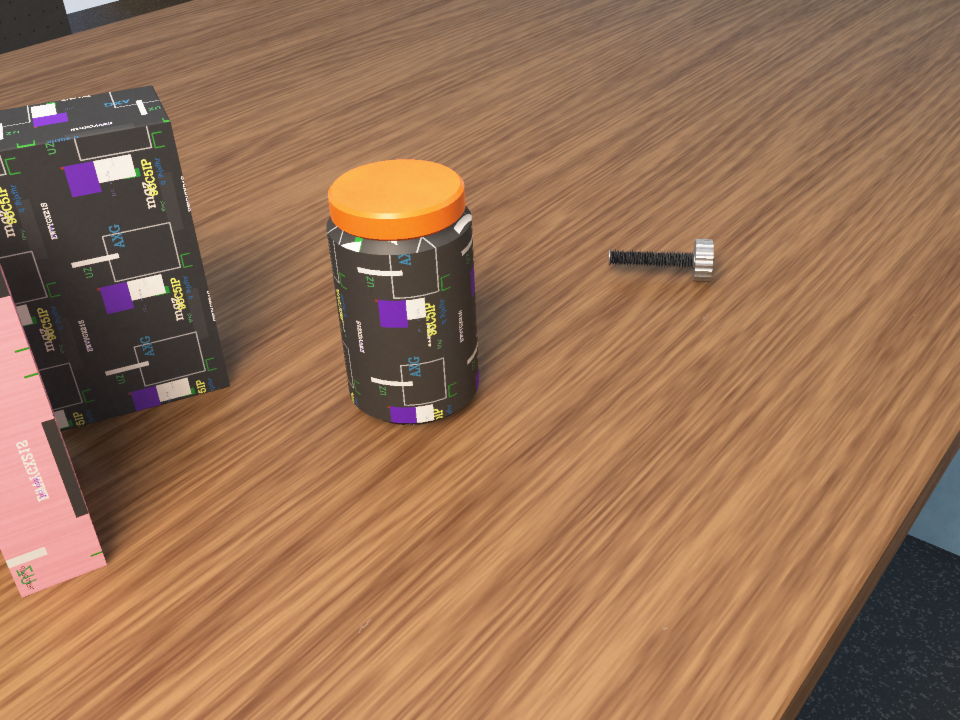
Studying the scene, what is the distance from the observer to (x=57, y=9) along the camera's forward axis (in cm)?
321.3

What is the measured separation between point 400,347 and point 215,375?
0.132m

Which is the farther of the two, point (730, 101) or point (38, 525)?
point (730, 101)

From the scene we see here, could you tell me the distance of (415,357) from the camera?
0.511 metres

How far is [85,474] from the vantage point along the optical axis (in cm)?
51.9

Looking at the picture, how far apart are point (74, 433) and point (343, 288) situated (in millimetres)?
182

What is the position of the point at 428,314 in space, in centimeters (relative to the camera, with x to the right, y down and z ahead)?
(-2.6, -2.3, 49.9)

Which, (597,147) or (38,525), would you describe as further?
(597,147)

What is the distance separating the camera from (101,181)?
48.8 centimetres

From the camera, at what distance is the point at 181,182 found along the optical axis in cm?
50.5

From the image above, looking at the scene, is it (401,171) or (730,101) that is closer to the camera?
(401,171)

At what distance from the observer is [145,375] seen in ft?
1.814

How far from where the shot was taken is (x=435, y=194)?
1.590 ft

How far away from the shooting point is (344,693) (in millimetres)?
399

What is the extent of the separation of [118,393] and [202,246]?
0.683ft

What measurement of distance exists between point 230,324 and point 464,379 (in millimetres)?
188

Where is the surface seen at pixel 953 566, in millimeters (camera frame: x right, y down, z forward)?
(819, 357, 1683)
